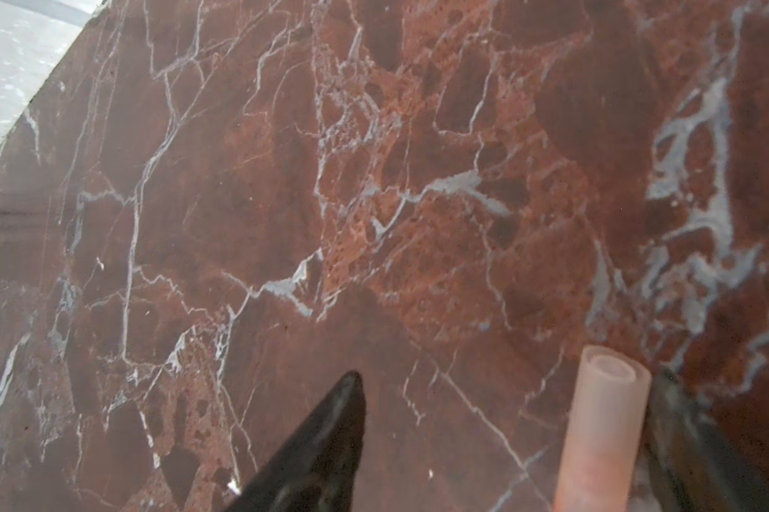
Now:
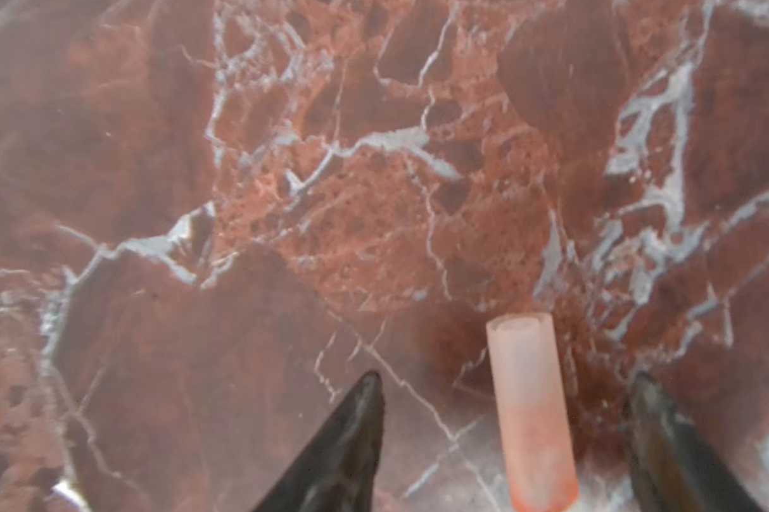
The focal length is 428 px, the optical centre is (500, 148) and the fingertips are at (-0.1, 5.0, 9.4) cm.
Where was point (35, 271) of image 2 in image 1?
[210, 309]
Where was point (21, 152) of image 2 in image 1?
[199, 217]
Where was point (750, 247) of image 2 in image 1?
out of view
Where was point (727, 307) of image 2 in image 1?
out of view
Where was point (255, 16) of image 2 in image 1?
[343, 91]
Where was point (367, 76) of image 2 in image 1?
[427, 130]
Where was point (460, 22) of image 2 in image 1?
[500, 71]
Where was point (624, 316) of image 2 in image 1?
[679, 346]
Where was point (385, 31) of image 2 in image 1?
[439, 89]
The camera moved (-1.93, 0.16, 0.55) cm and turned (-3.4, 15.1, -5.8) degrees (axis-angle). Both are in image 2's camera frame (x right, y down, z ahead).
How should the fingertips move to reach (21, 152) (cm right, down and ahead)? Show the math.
Match in image 1: (199, 217)
Lens distortion: small
With the camera's turn undone = (199, 217) rotated by (3.4, -15.1, 5.8) degrees = (-17, 161)
Parallax in x = -17 − 21 = -38 px
Pixels from centre = -17 − 500 = -517 px
Depth = (focal length × move right − pixels from centre × move ahead) / parallax = (428 × (-1.93) − (-517) × 0.55) / (-38) = (-826.04 − (-284.35)) / (-38) = -541.69 / (-38) = 14.3 cm
Right of the camera = (x − centre x) × depth / focal length = (21 − 500) × 14.3 / 428 = -16.0 cm
Down from the camera = (y − centre y) × depth / focal length = (152 − 148) × 14.3 / 428 = 0.1 cm
Offset = (right, down, depth) − fingertips = (-16.0, 0.1, 14.3) − (-0.1, 5.0, 9.4) = (-15.9, -4.9, 4.9) cm
Between the fingers? no
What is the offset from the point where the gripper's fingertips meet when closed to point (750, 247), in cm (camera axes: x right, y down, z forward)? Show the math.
Match in image 1: out of view, so can't triangulate
Depth by eye ≈ 9.4 cm
Right of the camera ≈ 5.5 cm
Down from the camera ≈ 2.0 cm
Offset = (right, down, depth) − fingertips = (5.5, 2.0, 9.4) − (-0.1, 5.0, 9.4) = (5.6, -3.0, 0.0) cm
Between the fingers? no
